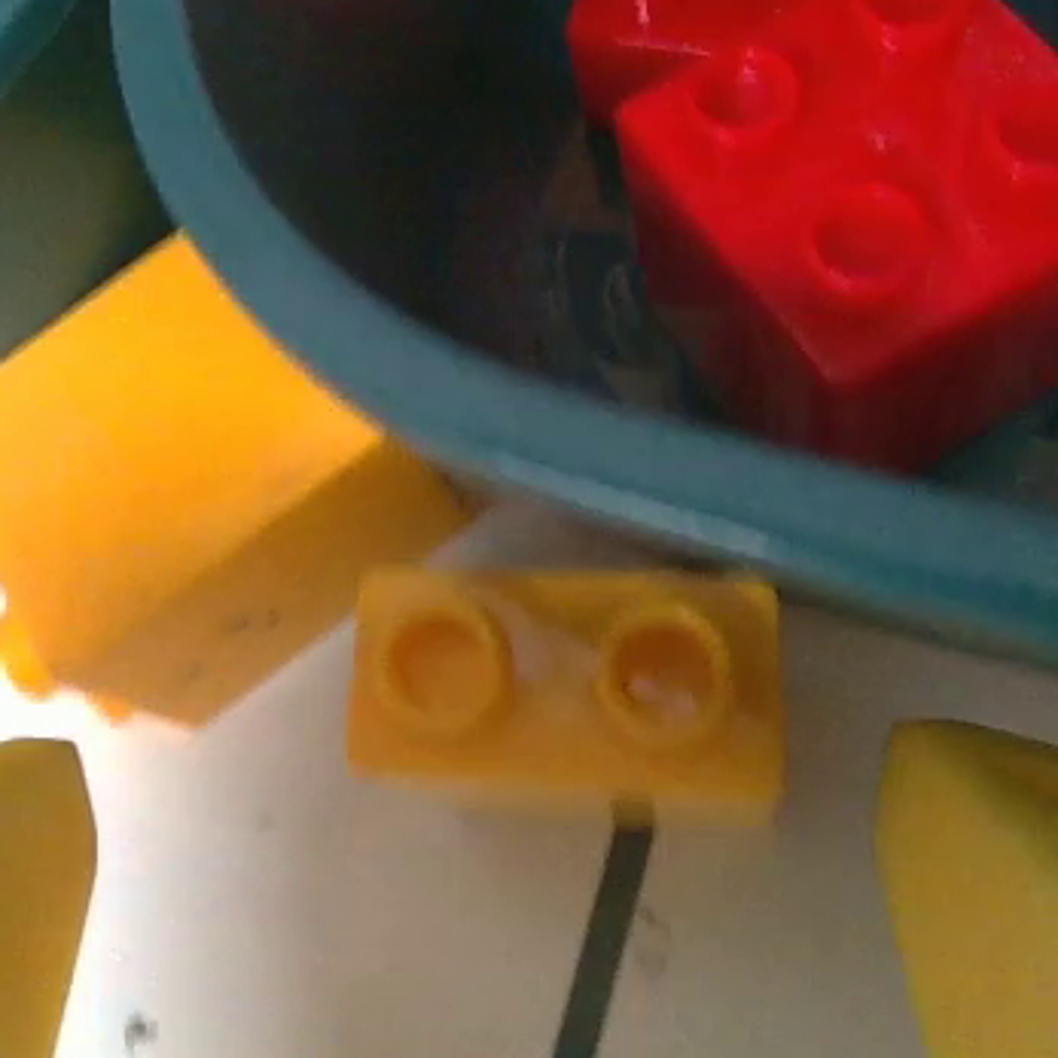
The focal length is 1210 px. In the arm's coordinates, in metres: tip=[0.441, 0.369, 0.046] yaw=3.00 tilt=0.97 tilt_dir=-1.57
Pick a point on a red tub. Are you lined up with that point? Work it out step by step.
Red tub: pixel (391, 339)
Spot straight below the gripper: (476, 795)
Error right in the image ≈ 0.003 m
Error up in the image ≈ 0.020 m
Image right, in the arm's axes = (cos(yaw), sin(yaw)) = (cos(3.00), sin(3.00)) = (-0.990, 0.141)
Image up, in the arm's axes = (-sin(yaw), cos(yaw)) = (-0.141, -0.990)
Move = error right × image right + error up × image up = 0.003 × (-0.990, 0.141) + 0.020 × (-0.141, -0.990) = (-0.006, -0.019) m
Goal = tip + move = (0.441, 0.369) + (-0.006, -0.019) = (0.435, 0.350) m
Length of the move = √((-0.006)² + (-0.019)²) = 0.01992 m
Lined up (within 0.02 m)? 0.01992 < 0.02, so yes
